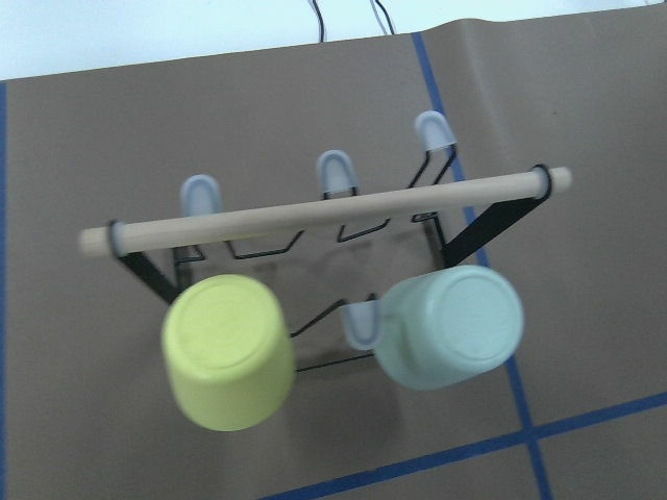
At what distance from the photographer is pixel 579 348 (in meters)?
0.417

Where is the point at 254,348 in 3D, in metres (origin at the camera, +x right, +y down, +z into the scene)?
(-0.038, 0.046, 0.231)

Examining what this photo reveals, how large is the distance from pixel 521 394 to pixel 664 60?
0.391 metres

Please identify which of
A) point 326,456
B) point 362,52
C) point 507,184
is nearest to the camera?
point 507,184

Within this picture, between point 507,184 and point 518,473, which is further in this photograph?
point 518,473

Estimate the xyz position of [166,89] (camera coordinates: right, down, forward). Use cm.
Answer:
(-15.2, -14.8, 44.0)

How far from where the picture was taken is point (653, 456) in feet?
1.310

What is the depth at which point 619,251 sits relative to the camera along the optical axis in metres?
0.445

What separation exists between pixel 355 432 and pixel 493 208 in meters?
0.204

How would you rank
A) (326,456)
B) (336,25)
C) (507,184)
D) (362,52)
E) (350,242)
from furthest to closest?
(336,25) > (362,52) > (350,242) > (326,456) > (507,184)

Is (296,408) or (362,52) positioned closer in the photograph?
(296,408)

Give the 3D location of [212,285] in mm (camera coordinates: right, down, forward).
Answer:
(-60, 17, 240)

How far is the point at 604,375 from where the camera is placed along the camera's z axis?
413mm

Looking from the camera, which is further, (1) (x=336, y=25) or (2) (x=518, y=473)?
(1) (x=336, y=25)

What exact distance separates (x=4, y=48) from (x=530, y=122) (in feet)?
1.890

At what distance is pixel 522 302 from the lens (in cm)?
42.2

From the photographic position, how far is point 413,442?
381mm

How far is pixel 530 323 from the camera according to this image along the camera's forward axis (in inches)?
16.45

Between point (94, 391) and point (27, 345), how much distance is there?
6.3cm

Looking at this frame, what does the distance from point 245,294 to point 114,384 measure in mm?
193

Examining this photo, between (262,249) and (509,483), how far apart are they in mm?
273

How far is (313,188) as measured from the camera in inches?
16.90

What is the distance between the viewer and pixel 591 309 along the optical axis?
1.401 feet
